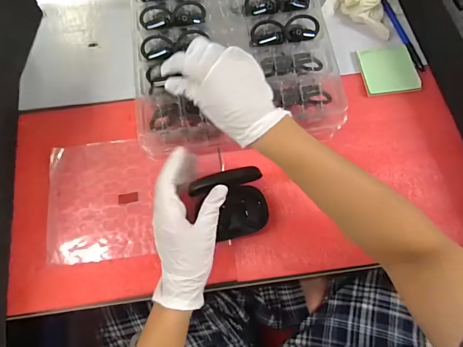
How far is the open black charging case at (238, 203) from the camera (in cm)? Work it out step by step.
Edges: (193, 214), (265, 199)
Real size ≈ 9.0 cm
Size in pixels = sqrt((265 - 193)^2 + (214 - 199)^2) = 74 px
Focal length ≈ 340 px
Distance = focal length * real size / size in pixels = 340 * 9.0 / 74 = 41.4 cm
